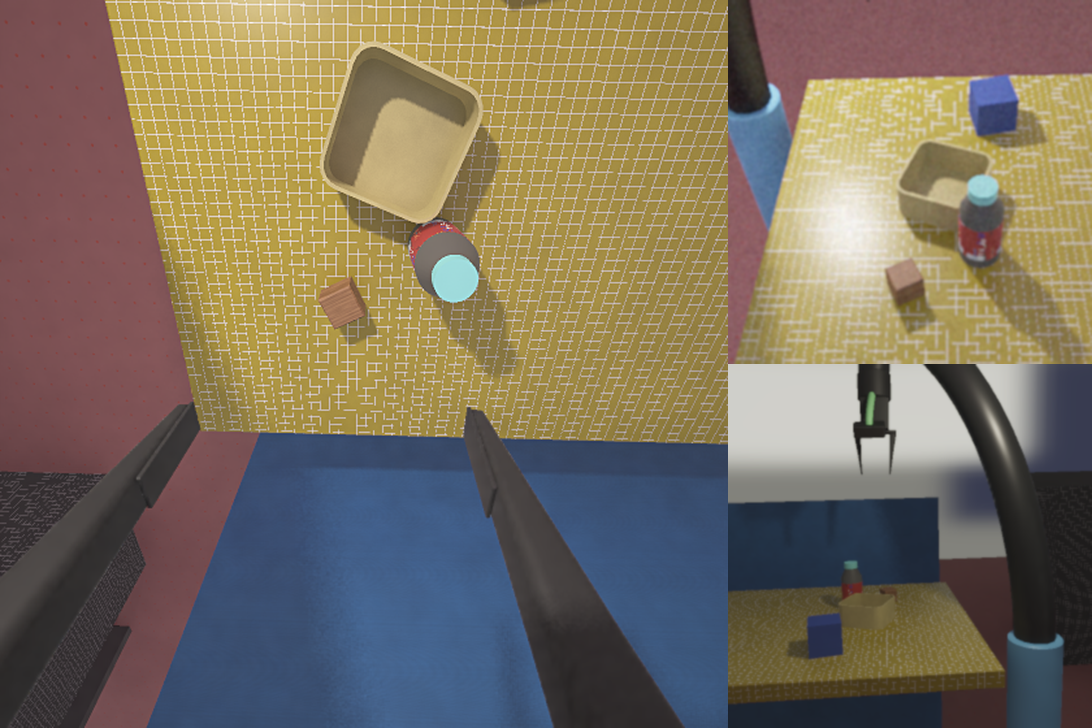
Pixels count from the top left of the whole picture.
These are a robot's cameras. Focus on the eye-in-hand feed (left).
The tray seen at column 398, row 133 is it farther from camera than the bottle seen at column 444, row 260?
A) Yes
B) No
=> A)
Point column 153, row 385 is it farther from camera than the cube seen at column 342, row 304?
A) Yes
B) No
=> A)
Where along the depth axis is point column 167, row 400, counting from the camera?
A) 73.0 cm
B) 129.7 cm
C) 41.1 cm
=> B)
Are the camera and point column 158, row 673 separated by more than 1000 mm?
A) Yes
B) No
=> A)
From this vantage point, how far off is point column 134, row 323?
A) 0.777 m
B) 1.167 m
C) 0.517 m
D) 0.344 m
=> B)
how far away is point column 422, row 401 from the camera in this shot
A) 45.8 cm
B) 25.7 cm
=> A)
